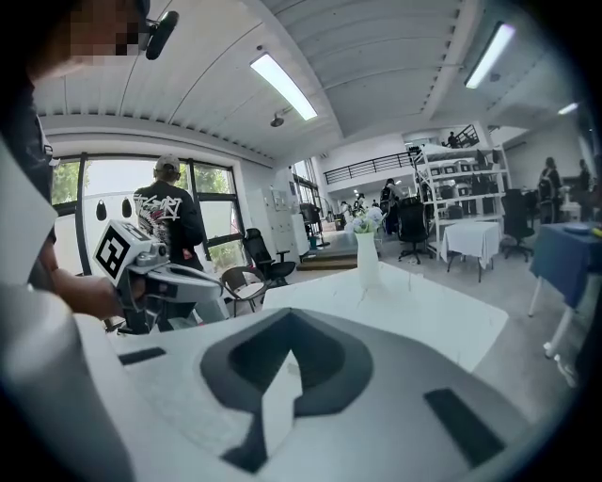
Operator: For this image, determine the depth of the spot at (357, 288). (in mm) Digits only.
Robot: 573
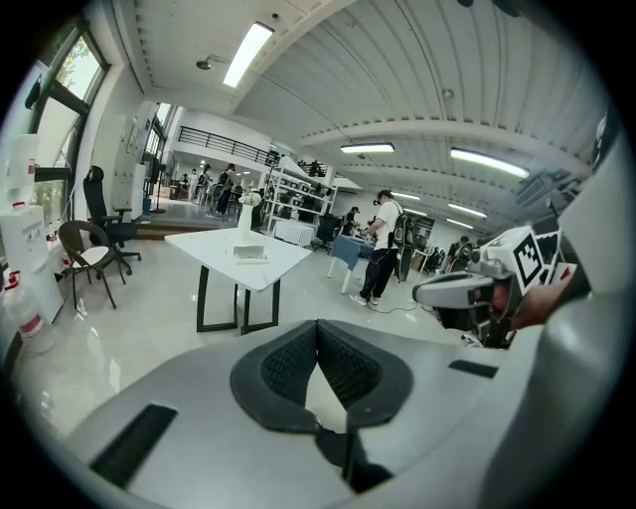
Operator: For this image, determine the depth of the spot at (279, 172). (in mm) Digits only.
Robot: 3238
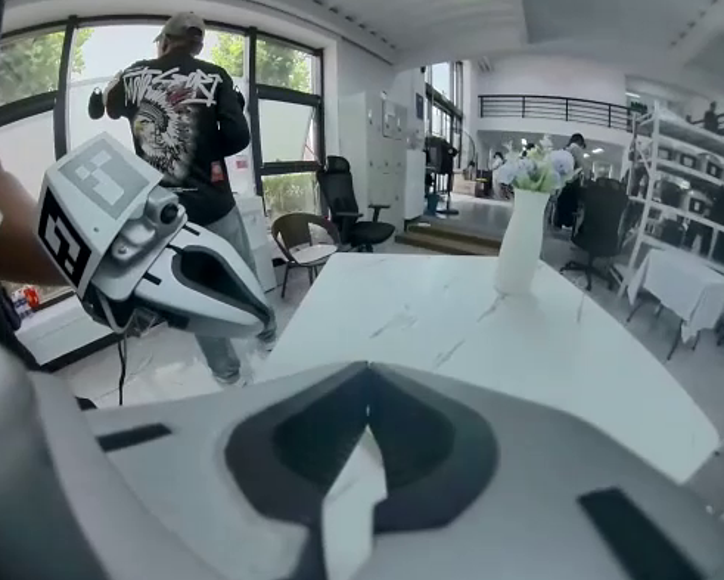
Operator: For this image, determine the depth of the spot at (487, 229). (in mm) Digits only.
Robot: 2776
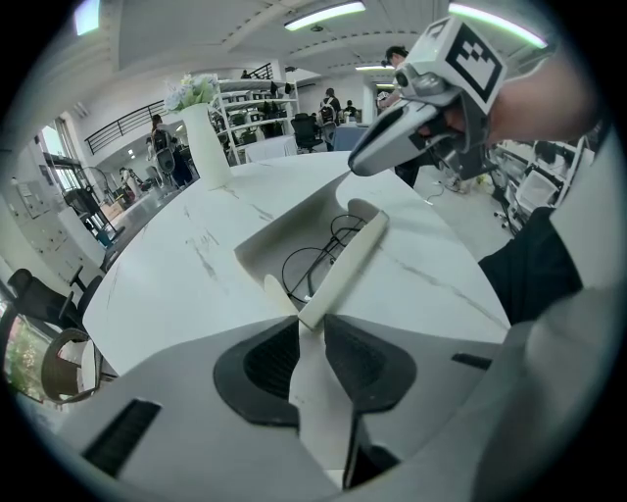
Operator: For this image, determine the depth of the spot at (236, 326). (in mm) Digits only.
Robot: 117
